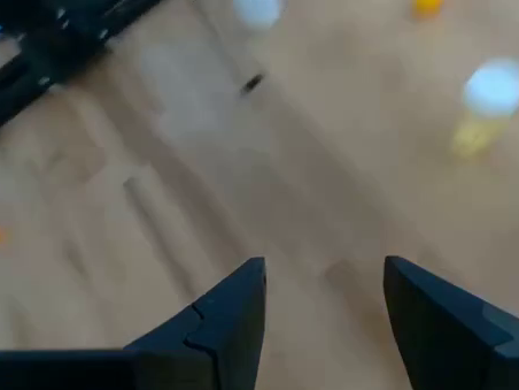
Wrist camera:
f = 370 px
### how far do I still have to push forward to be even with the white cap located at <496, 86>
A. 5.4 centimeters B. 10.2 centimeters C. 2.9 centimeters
B

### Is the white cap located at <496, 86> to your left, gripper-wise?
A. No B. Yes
A

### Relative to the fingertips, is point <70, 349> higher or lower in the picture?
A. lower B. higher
A

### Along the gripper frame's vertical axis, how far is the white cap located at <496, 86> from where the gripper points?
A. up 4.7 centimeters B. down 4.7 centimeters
A

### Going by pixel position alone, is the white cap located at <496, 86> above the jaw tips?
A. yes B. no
A

